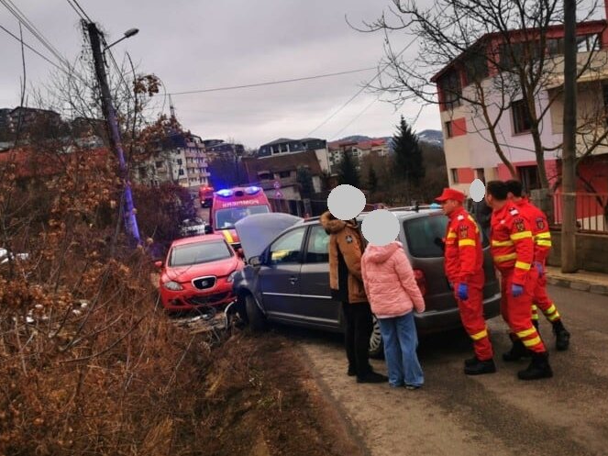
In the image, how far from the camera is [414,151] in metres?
50.1

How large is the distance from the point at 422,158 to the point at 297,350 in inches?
1828

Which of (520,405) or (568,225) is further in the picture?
(568,225)

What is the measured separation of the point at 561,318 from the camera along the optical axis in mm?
6533

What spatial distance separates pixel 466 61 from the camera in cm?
1217

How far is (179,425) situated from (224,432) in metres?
0.40

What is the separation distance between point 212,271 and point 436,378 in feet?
16.9

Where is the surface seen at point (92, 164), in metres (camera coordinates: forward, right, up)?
(5.05, -2.04, 0.61)

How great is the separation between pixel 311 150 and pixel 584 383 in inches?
2824

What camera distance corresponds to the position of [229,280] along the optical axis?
9.08 metres

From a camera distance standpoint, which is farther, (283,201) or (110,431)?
(283,201)

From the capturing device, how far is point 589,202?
30.1 ft

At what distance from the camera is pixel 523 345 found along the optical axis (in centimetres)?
500

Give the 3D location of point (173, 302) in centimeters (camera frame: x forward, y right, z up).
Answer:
(882, -219, -125)

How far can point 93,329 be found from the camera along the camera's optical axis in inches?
157

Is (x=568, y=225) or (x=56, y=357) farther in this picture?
(x=568, y=225)

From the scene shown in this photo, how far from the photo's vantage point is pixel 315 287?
241 inches

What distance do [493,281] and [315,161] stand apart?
6751 centimetres

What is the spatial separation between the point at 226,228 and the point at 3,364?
11.3 meters

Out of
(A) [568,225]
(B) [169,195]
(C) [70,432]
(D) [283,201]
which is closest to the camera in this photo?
(C) [70,432]

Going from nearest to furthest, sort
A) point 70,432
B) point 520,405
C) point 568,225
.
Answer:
1. point 70,432
2. point 520,405
3. point 568,225

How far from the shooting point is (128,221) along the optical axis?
43.7 feet

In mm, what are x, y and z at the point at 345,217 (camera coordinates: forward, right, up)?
(4923, 389, 95)
